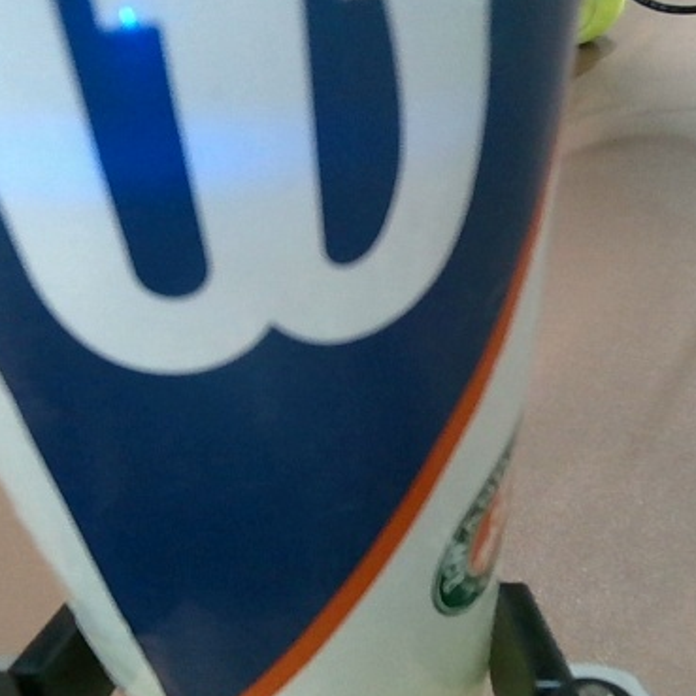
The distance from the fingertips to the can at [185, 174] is 13.4 cm.
